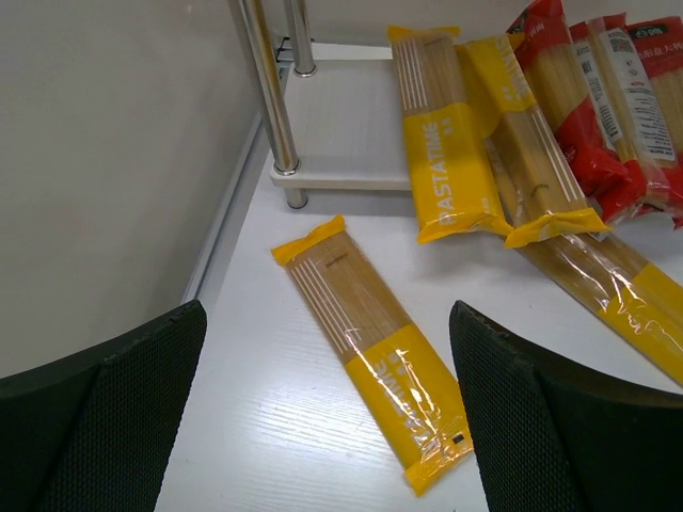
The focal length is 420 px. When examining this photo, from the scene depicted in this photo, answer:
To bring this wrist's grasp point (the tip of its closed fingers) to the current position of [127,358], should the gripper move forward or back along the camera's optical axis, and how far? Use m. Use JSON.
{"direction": "back", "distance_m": 0.054}

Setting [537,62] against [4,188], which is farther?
[537,62]

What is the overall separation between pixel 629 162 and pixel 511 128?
107 millimetres

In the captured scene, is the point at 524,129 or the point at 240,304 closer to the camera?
the point at 524,129

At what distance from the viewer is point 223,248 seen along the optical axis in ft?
1.66

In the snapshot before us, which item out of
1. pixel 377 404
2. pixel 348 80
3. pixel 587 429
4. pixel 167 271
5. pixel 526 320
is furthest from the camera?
pixel 348 80

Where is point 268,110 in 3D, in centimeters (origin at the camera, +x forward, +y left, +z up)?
(37.7, 6.6, 13.5)

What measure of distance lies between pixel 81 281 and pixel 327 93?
0.34m

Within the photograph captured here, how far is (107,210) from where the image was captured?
0.38 m

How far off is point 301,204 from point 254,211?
2.32 inches

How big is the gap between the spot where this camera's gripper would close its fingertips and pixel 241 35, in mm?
257

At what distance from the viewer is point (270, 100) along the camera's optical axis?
0.37 meters

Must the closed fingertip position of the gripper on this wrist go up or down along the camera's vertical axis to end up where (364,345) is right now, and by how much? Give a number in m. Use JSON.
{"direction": "down", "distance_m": 0.065}

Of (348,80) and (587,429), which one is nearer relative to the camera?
(587,429)

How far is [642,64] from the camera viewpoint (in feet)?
1.51

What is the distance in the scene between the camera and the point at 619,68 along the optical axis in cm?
43.9

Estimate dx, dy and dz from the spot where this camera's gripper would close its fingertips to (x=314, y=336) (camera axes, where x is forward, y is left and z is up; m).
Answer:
(0.284, 0.022, -0.062)

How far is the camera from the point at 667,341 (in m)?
0.39

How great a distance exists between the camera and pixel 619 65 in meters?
0.44

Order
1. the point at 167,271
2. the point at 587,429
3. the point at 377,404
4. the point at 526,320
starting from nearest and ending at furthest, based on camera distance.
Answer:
1. the point at 587,429
2. the point at 377,404
3. the point at 526,320
4. the point at 167,271

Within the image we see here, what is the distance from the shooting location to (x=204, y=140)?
0.52 metres

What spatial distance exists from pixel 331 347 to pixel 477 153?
9.58 inches

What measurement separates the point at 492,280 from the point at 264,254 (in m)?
0.26

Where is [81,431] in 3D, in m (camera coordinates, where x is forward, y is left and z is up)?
(0.080, 0.050, -0.033)

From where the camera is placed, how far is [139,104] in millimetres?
395

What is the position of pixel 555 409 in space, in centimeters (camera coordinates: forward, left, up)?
(7.2, -3.7, -2.6)

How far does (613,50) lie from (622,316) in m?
0.29
